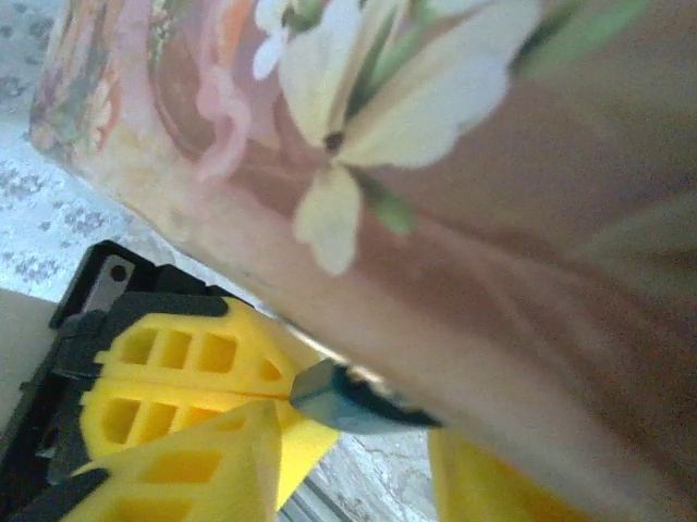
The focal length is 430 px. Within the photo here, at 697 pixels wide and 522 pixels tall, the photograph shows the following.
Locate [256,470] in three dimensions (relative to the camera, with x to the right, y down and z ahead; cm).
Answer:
(-1.7, 3.7, 7.5)

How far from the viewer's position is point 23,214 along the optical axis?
0.532 meters

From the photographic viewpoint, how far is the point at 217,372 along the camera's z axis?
0.103 meters

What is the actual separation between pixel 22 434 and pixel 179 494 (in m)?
0.079

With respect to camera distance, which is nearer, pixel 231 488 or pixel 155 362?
pixel 231 488

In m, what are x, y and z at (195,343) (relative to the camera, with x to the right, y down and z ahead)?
(-0.040, 0.021, 0.109)

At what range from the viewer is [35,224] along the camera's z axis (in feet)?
1.779

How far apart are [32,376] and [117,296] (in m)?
0.034

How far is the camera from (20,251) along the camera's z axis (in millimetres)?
539

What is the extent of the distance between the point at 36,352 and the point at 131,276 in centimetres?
3.7

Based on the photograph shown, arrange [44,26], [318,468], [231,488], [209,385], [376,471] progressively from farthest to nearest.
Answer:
[44,26] > [318,468] > [376,471] > [209,385] > [231,488]

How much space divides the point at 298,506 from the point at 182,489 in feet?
1.129

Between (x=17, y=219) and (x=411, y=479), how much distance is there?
563mm

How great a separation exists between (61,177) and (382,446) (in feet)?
1.761

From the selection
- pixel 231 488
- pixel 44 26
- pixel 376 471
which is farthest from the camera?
pixel 44 26

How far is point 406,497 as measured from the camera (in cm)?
25.6

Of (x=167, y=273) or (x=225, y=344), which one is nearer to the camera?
(x=225, y=344)

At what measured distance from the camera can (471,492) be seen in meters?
0.065

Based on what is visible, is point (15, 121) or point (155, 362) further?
point (15, 121)

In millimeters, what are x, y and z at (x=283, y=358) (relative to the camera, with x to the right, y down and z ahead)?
(-16, 23, 99)

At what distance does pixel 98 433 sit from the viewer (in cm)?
10.3

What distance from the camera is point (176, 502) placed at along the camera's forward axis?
64 millimetres

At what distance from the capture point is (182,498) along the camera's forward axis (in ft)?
0.211
